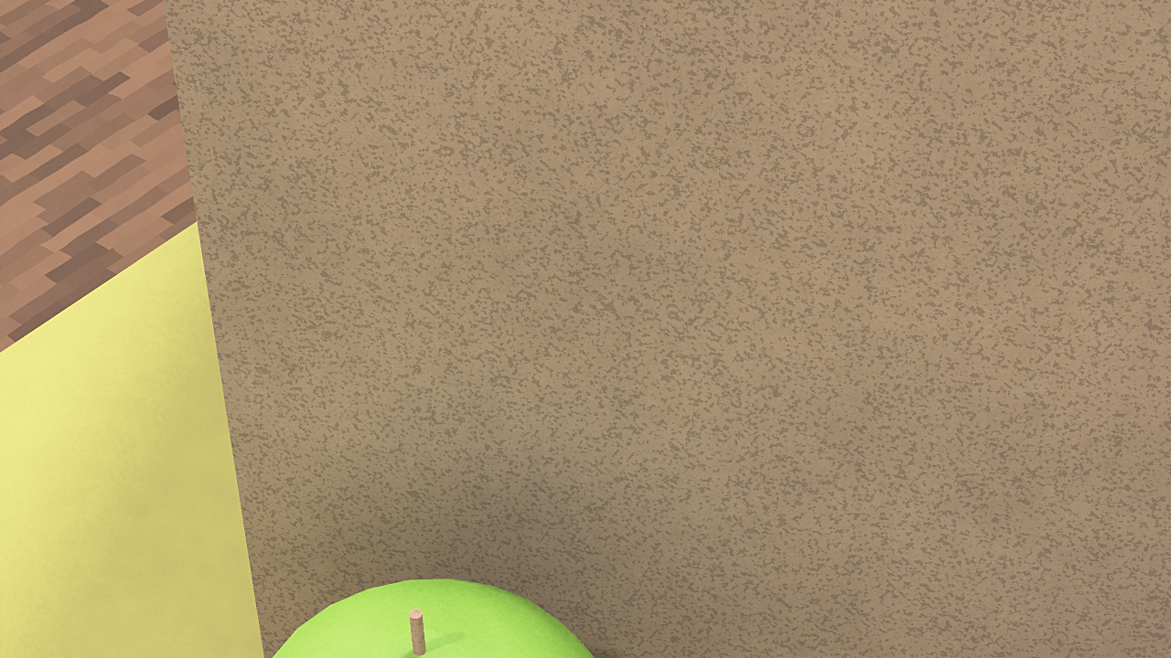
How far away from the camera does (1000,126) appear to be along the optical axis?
53.1 cm

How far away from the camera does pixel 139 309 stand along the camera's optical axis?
0.77 m

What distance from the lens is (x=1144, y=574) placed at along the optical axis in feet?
1.95

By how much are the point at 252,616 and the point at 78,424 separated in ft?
0.26

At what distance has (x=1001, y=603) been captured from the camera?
0.61 meters

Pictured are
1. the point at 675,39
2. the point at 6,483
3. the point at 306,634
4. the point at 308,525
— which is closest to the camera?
the point at 675,39

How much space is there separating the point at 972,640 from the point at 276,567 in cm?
14.8

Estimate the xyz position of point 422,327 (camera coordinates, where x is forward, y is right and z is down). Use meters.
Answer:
(0.596, -0.032, 0.000)

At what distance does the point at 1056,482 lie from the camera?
0.58 m

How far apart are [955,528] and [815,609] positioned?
0.04 meters

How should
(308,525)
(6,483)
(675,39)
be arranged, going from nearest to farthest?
(675,39)
(308,525)
(6,483)

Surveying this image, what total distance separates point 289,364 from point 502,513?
2.11 inches

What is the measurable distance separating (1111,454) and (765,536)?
0.245ft

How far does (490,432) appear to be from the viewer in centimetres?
61.0

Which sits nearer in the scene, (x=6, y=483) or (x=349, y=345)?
(x=349, y=345)

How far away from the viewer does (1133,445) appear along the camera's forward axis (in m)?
0.57

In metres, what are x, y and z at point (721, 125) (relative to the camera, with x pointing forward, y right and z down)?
(0.546, 0.024, -0.036)

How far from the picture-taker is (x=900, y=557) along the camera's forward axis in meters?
0.61

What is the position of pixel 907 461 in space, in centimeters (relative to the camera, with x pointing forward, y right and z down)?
(58.8, 6.2, 2.5)

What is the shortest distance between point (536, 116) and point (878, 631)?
13.8 cm

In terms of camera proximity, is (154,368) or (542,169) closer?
(542,169)

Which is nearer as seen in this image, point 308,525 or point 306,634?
point 306,634

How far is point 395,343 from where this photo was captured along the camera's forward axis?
0.60 meters
